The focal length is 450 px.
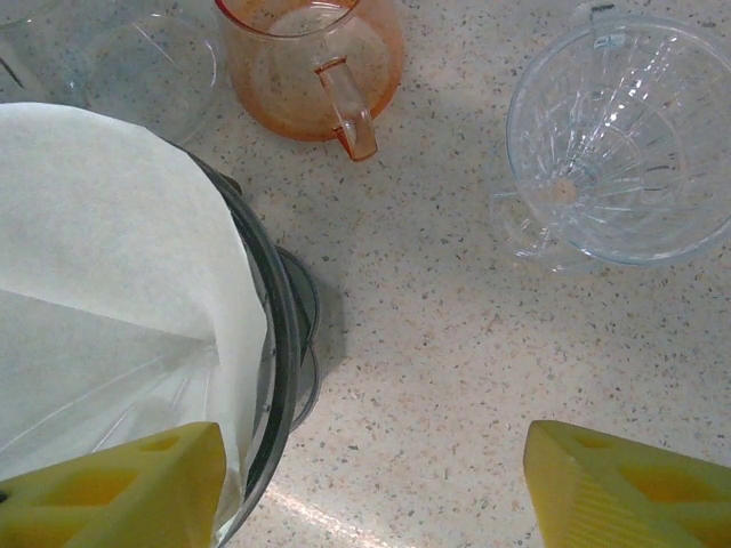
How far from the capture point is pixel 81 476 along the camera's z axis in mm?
70

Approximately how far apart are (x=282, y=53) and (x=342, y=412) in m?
0.226

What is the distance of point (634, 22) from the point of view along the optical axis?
0.612 feet

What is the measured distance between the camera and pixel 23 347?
12.0cm

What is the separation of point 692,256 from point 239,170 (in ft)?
0.783

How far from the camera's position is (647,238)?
0.615 feet

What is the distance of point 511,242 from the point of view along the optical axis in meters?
0.261

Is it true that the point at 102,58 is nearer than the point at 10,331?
No

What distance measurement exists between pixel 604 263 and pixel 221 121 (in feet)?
0.811

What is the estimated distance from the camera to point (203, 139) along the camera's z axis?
0.279 meters

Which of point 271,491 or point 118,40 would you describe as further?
point 118,40

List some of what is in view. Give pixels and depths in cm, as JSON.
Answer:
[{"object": "filter", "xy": [103, 251], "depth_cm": 11.0}]

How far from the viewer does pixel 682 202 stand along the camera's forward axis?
195 millimetres

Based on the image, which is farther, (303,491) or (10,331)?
(303,491)

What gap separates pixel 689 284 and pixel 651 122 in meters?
0.103

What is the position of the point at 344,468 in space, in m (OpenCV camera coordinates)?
(-0.013, 0.109, 0.255)

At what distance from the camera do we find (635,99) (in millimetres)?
205

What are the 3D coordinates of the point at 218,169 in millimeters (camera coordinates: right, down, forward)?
(-92, -67, 275)
